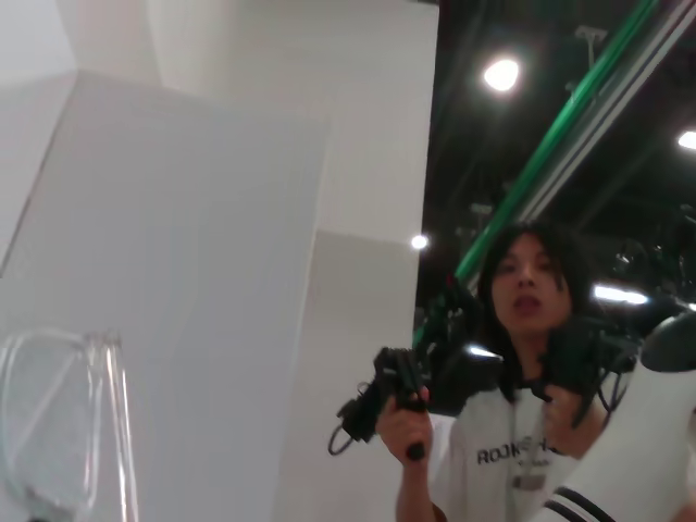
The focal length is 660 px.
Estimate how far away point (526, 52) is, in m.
3.653
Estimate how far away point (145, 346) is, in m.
0.855
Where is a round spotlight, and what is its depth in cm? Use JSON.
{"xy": [501, 75], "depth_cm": 372.8}
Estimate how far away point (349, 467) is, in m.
1.805
